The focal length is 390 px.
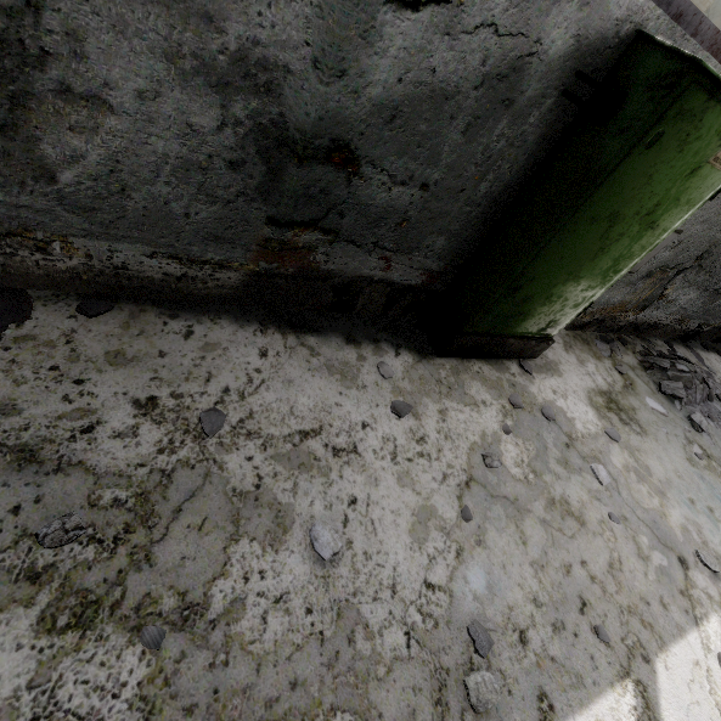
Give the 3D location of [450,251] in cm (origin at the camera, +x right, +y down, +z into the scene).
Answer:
(76, -93, 328)

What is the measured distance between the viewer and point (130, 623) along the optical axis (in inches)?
65.5

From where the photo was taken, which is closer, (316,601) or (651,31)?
(316,601)

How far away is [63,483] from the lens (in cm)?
187

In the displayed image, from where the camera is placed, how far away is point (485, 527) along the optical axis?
2.71 metres

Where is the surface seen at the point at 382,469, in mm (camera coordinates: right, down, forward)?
(146, 740, 2654)

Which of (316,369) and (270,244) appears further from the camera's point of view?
(316,369)

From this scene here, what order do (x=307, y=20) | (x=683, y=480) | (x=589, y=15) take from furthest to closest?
(x=683, y=480) → (x=589, y=15) → (x=307, y=20)

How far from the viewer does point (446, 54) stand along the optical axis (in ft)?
6.72

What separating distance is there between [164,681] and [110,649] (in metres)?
0.26

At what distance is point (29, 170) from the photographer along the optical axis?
190 centimetres

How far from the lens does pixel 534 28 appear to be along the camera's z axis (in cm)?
208

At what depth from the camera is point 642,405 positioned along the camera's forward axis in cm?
473

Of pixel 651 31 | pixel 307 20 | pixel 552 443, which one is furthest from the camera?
pixel 552 443

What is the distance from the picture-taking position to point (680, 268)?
4741 mm

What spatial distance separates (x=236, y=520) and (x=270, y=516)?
0.60 feet

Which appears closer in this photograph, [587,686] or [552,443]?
[587,686]

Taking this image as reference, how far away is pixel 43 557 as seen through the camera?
167 cm

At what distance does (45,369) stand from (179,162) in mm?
1365

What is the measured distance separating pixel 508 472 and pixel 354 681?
1.86 m

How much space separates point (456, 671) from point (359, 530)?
2.77ft

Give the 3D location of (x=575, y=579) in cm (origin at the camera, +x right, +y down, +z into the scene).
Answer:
(150, 152, 275)

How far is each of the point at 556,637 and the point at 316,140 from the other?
3300 millimetres
